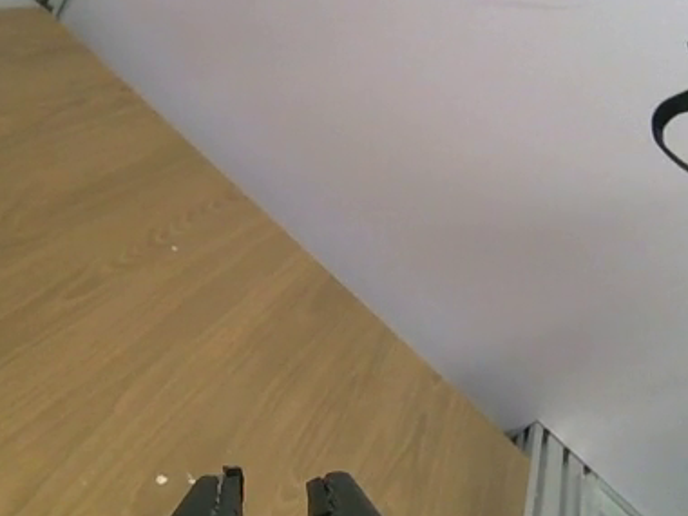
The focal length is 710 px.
what depth is pixel (x=372, y=17) at
A) 70.3 centimeters
B) 33.0 centimeters
Answer: A)
How far into the scene is pixel (x=312, y=64), counting from the camera?
A) 73.6 centimeters
B) 272.6 centimeters
C) 141.6 centimeters
Answer: A)
Estimate the camera's range to pixel (x=393, y=214).
A) 76.5 centimeters
B) 108.6 centimeters
Answer: A)
How far from the camera would you say pixel (x=104, y=334) is?
A) 151.9 centimeters
B) 47.9 centimeters
C) 85.3 centimeters
Answer: B)
For pixel (x=29, y=125) and pixel (x=473, y=78), which is farther from the camera?
A) pixel (x=473, y=78)
B) pixel (x=29, y=125)
Answer: A)
If I'm looking through this camera, how far away is pixel (x=511, y=366)?
A) 78.7 centimeters
B) 51.2 centimeters
C) 33.3 centimeters
Answer: A)
In three-dimensional space, how far apart are pixel (x=393, y=214) and pixel (x=511, y=366)?
A) 39.9 centimeters
B) 20.8 centimeters
Answer: B)
